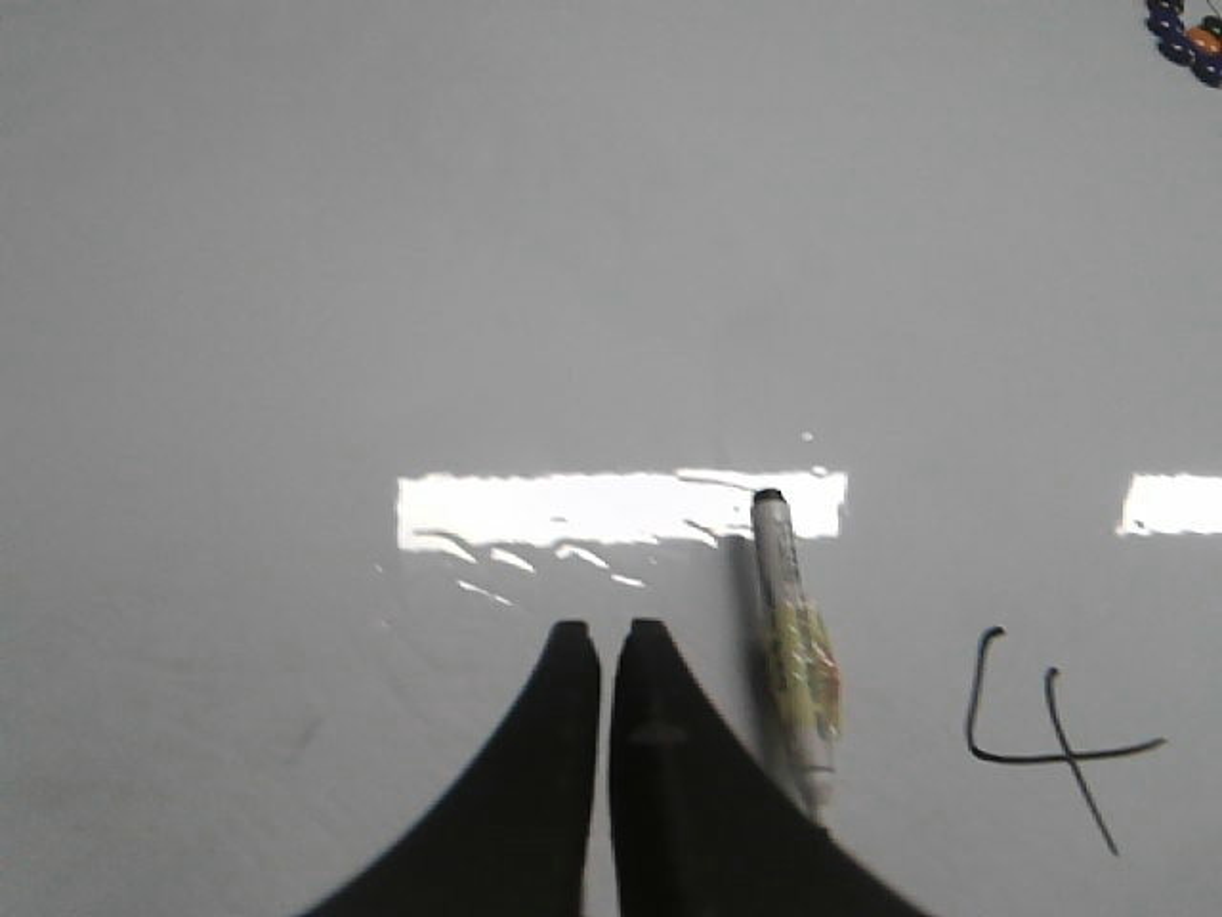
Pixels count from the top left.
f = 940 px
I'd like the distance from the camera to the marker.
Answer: 0.349 m
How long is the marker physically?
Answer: 0.107 m
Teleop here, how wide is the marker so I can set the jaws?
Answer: 0.026 m
